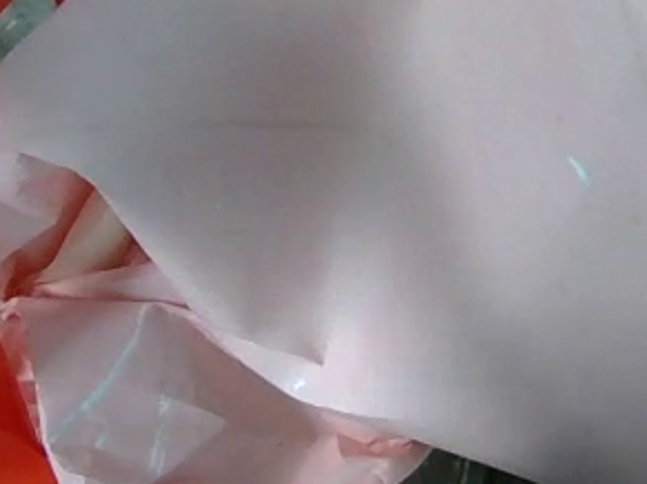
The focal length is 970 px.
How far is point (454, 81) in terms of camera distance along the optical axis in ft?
0.258

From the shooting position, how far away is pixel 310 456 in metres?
0.148

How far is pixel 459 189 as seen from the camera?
8.3 cm

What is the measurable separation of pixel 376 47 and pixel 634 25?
2.5 cm

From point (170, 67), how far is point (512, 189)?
0.032m

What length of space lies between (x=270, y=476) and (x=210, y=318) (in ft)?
0.149

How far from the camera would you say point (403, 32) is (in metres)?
0.081

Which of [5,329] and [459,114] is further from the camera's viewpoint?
[5,329]

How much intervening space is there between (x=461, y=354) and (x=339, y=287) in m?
0.015

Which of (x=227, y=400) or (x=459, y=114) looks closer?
(x=459, y=114)

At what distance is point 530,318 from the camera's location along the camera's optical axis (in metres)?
0.084

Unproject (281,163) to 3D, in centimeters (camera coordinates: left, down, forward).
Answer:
(0.3, -0.7, 9.3)

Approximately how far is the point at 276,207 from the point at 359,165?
11 mm

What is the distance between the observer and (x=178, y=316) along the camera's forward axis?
141 mm

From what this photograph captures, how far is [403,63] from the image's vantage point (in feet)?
0.269

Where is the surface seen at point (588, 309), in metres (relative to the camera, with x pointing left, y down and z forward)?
(-0.022, 0.006, 0.079)

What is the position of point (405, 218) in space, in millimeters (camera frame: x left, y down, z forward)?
(-8, -2, 89)

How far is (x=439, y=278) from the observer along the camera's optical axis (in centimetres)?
9.0

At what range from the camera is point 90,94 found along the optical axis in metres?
0.092

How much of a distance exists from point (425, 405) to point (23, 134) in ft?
0.150
